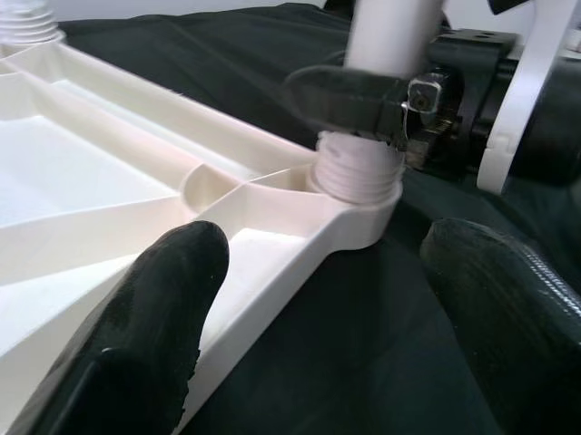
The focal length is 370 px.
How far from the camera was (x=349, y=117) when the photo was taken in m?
0.164

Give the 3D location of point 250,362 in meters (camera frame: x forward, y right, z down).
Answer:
(0.159, -0.019, 0.063)

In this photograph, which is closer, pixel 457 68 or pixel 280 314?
pixel 457 68

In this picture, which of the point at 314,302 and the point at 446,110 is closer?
the point at 446,110

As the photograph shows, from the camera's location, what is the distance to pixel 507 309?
66 mm

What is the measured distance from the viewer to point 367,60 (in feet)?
0.558

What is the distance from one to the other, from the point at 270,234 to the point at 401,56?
0.113 metres

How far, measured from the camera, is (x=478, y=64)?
0.453ft

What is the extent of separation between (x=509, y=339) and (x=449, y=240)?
2.8 centimetres

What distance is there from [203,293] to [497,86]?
0.130 meters

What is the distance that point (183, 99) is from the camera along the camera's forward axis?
27.5cm

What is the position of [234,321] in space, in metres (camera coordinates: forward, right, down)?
(0.145, -0.024, 0.040)

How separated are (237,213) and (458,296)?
0.140m

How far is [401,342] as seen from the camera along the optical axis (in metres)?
0.172

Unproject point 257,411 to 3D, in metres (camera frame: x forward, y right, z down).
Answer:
(0.144, -0.015, 0.076)

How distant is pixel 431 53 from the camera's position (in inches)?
6.00

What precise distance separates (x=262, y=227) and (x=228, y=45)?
0.311 metres

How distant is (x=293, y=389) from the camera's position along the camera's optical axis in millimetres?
151

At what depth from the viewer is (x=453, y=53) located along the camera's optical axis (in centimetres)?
14.5

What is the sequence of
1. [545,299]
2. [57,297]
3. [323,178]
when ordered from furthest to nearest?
[323,178] → [57,297] → [545,299]

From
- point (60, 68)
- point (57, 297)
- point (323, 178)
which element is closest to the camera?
point (57, 297)

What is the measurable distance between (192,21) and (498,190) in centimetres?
47.7

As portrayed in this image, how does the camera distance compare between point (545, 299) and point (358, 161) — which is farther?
point (358, 161)
